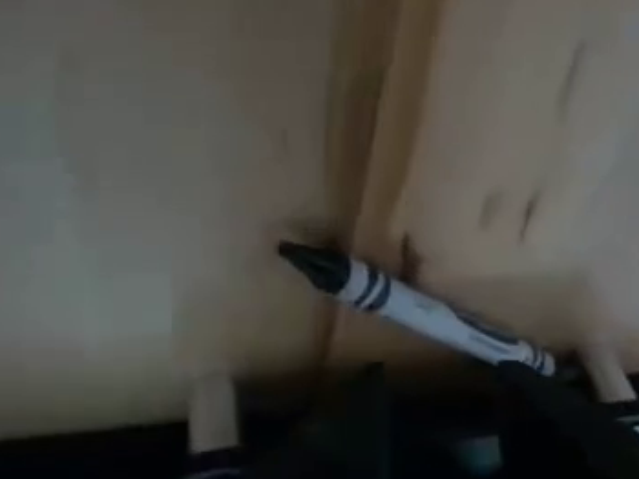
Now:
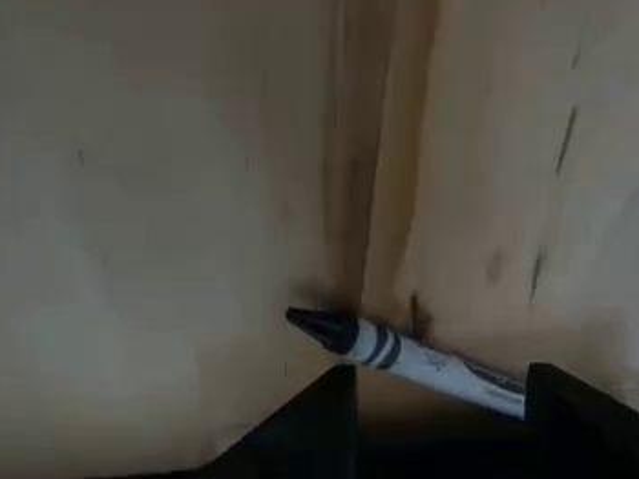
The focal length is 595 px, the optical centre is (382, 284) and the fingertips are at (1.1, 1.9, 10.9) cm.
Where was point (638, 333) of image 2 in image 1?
[610, 288]
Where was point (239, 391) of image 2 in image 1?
[218, 333]
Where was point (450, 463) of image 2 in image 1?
[424, 413]
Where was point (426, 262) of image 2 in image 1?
[421, 203]
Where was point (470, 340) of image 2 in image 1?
[457, 284]
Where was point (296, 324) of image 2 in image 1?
[289, 260]
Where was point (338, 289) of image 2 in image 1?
[331, 225]
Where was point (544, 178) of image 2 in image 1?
[544, 120]
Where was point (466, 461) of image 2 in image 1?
[440, 412]
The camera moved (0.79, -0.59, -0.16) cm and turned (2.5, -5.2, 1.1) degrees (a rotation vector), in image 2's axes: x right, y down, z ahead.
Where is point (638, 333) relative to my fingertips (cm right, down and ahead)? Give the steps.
In image 1: (610, 288)
Lens distortion: small
Corrected for the turn = (610, 288) rotated by (-2.5, 5.2, -1.1) degrees = (675, 310)
Shift in x = 675 − 638 = 37 px
Pixels from centre = 675 − 382 = 293 px
Depth = (focal length × move right − pixels from centre × move ahead) / shift = (595 × 0.79 − 293 × (-0.16)) / 37 = (470.05 − (-46.88)) / 37 = 516.93 / 37 = 14.0 cm
Right of the camera = (x − centre x) × depth / focal length = (638 − 382) × 14.0 / 595 = 6.0 cm
Down from the camera = (y − centre y) × depth / focal length = (333 − 284) × 14.0 / 595 = 1.2 cm
From the fingertips = (right, down, depth) − fingertips = (6.0, 1.2, 14.0) − (1.1, 1.9, 10.9) = (4.9, -0.7, 3.1) cm
Would closing now pinch that exact spot? no
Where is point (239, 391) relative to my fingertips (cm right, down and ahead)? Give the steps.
In image 1: (218, 333)
Lens distortion: small
Corrected for the turn = (218, 333) rotated by (-2.5, 5.2, -1.1) degrees = (275, 361)
Shift in x = 275 − 239 = 36 px
Pixels from centre = 275 − 382 = -107 px
Depth = (focal length × move right − pixels from centre × move ahead) / shift = (595 × 0.79 − (-107) × (-0.16)) / 36 = (470.05 − 17.12) / 36 = 452.93 / 36 = 12.6 cm
Right of the camera = (x − centre x) × depth / focal length = (239 − 382) × 12.6 / 595 = -3.0 cm
Down from the camera = (y − centre y) × depth / focal length = (391 − 284) × 12.6 / 595 = 2.3 cm
From the fingertips = (right, down, depth) − fingertips = (-3.0, 2.3, 12.6) − (1.1, 1.9, 10.9) = (-4.1, 0.4, 1.7) cm
Would closing now pinch that exact spot? maybe
